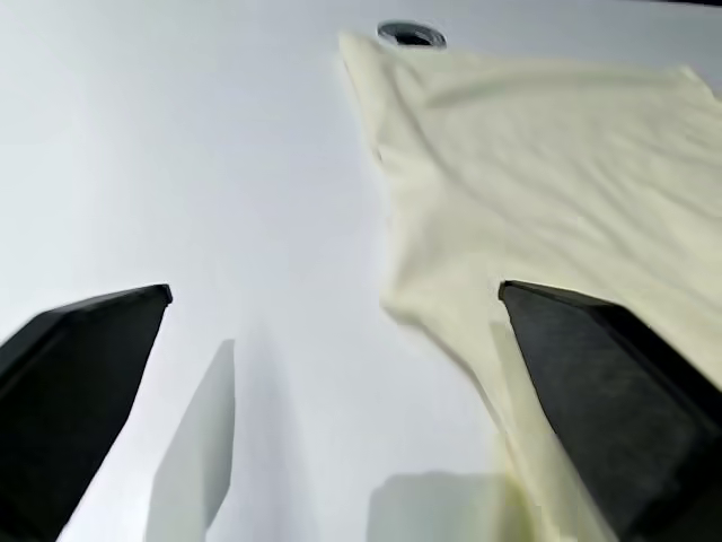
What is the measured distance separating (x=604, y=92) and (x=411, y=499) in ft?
1.172

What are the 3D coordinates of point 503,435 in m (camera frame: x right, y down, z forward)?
(0.050, 0.052, 0.121)

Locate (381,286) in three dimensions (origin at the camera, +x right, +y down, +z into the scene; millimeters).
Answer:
(9, -1, 151)

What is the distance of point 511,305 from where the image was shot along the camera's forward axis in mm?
97

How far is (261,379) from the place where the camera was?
12.3 centimetres

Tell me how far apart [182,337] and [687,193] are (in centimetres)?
30.4

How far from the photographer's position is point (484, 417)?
0.405ft

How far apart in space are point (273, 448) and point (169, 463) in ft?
0.102

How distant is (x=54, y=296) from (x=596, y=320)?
7.13 inches

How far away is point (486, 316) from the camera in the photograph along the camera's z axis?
0.145 meters

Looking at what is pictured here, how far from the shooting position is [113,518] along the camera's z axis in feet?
0.310

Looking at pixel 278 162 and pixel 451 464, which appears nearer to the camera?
pixel 451 464

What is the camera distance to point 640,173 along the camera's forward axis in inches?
9.07

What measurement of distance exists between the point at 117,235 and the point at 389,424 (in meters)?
0.146

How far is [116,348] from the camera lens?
0.079 metres

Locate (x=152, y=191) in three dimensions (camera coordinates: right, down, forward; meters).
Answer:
(-0.107, -0.049, 0.175)

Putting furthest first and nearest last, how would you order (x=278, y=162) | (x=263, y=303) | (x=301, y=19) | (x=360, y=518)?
(x=301, y=19) → (x=278, y=162) → (x=263, y=303) → (x=360, y=518)

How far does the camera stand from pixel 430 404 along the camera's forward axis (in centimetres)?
12.3

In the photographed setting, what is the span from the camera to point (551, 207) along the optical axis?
0.642ft

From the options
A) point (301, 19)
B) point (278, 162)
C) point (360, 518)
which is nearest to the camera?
point (360, 518)

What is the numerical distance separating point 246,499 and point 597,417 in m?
0.095

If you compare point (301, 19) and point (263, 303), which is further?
point (301, 19)
